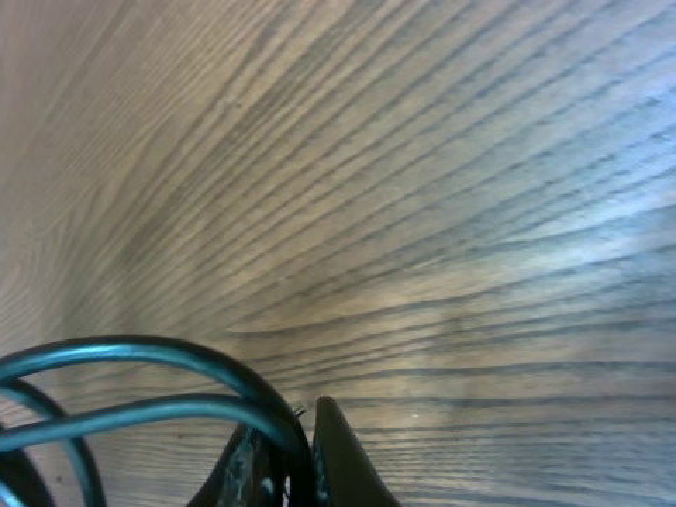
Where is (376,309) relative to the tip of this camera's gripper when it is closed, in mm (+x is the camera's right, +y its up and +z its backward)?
(20, 14, -72)

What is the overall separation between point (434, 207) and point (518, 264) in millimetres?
32

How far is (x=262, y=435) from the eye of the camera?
74mm

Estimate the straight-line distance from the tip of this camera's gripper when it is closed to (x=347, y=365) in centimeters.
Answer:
8.2

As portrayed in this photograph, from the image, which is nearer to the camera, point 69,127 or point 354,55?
point 354,55

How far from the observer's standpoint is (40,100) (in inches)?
14.26

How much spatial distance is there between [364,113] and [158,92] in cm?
14.4

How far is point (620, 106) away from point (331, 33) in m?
0.102

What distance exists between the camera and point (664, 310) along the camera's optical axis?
4.53 inches

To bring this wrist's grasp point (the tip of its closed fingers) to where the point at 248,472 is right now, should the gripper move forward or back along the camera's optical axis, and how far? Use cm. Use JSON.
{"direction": "back", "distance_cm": 3.3}

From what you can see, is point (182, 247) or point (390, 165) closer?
point (390, 165)

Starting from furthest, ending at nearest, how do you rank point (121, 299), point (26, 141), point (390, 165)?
point (26, 141) > point (121, 299) > point (390, 165)

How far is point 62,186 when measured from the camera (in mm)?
340

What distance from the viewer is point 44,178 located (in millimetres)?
363

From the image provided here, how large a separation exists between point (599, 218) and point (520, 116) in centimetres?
3.6

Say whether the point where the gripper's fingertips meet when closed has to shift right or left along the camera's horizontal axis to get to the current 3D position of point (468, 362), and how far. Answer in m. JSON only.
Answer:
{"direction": "right", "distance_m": 0.047}

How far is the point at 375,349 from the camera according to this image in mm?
168

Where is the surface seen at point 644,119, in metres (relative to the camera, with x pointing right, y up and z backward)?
(0.075, 0.033, -0.115)

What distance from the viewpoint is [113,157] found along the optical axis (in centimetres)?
28.5

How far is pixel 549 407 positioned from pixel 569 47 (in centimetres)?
9.9

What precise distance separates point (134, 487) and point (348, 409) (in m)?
0.201

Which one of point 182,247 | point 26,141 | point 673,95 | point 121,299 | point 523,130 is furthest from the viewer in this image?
point 26,141

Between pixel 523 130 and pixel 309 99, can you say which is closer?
pixel 523 130

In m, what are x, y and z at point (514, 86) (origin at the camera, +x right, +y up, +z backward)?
(0.050, 0.048, -0.133)

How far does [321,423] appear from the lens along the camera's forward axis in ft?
0.257

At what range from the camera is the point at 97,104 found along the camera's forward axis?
0.296 m

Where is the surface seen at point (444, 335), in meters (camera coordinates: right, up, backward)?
(0.034, -0.027, -0.151)
